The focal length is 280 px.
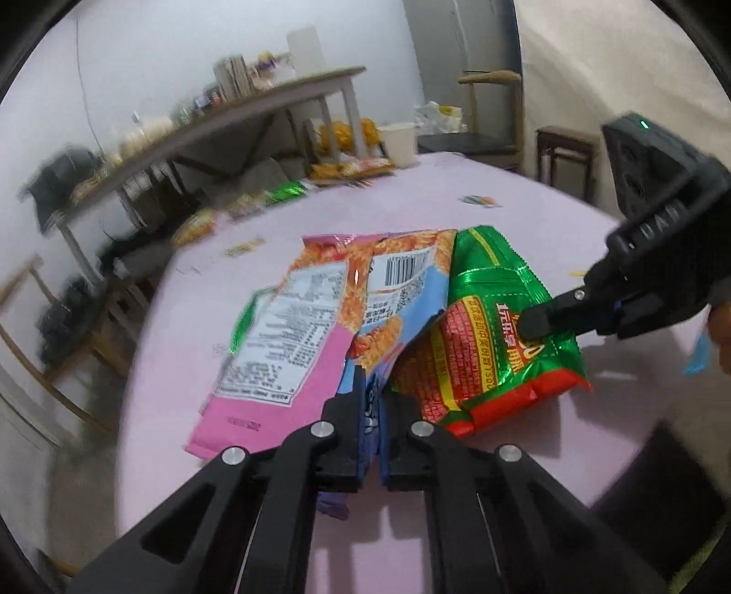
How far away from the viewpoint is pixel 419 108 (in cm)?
171.4

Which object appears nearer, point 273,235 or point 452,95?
point 273,235

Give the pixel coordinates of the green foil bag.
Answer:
(489, 293)

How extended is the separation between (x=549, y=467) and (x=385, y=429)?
9.3 centimetres

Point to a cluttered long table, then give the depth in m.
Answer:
(229, 119), 0.572 m

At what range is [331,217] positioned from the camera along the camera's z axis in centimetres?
36.1

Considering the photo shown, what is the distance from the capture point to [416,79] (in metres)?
1.589

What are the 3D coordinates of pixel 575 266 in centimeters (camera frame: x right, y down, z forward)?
(18.6, -3.6, 19.6)

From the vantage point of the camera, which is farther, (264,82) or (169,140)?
(264,82)

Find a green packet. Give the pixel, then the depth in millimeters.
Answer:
[286,192], 459 millimeters

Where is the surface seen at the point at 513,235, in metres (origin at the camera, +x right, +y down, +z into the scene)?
(0.150, -0.074, 0.251)

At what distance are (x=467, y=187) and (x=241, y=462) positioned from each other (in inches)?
16.45

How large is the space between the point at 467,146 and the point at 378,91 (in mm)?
1335

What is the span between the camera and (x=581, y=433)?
0.341ft

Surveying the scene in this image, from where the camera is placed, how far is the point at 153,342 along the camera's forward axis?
9.24 inches

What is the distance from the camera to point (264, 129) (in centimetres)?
130.6

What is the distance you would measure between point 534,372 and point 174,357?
0.884 ft

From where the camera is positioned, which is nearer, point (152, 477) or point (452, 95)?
point (152, 477)

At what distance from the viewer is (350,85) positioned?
2.009 feet

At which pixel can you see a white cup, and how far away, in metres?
(400, 144), 0.464 metres

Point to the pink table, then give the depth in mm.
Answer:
(526, 220), 269 mm

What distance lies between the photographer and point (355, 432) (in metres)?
0.083
